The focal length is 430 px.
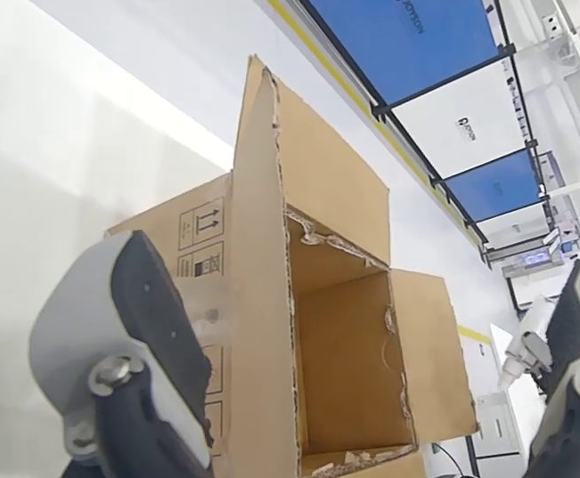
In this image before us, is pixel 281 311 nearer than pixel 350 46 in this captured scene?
Yes

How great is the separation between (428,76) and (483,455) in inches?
106.36

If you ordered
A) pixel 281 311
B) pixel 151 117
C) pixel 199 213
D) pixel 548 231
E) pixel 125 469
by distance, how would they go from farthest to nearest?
pixel 548 231 → pixel 151 117 → pixel 199 213 → pixel 281 311 → pixel 125 469

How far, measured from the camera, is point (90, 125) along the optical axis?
0.456 meters

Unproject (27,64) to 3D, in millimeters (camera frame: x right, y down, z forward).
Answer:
(-238, -159, 420)

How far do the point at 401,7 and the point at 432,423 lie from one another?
2629mm

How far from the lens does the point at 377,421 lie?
509 millimetres

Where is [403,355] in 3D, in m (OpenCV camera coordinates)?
(0.143, 0.149, 0.524)

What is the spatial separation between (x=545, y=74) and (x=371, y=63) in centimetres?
403.4

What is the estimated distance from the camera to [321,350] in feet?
1.949

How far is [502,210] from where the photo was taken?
473.0 centimetres

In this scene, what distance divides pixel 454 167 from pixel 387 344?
3.866 metres

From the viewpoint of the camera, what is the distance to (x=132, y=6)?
4.885ft

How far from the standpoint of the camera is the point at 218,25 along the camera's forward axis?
189.3 cm

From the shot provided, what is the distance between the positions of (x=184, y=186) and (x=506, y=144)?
12.582ft

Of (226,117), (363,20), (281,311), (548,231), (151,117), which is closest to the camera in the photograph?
(281,311)

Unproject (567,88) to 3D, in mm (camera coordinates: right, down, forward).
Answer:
(3802, -2106, 5323)

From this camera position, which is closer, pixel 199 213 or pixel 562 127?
pixel 199 213

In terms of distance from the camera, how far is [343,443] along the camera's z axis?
52.4 centimetres

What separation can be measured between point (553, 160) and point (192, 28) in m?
5.417

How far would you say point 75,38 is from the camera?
47.2 centimetres

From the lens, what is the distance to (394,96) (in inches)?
125.84

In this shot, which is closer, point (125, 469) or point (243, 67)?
point (125, 469)
